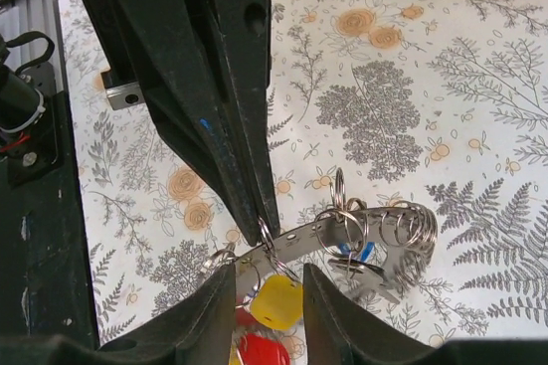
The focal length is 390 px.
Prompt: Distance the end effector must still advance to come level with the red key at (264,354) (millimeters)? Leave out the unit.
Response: 24

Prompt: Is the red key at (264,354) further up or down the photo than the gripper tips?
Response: down

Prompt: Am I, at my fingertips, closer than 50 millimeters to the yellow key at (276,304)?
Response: yes

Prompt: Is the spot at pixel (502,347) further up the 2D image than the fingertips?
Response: no

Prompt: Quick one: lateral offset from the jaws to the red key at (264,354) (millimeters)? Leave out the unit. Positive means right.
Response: -4

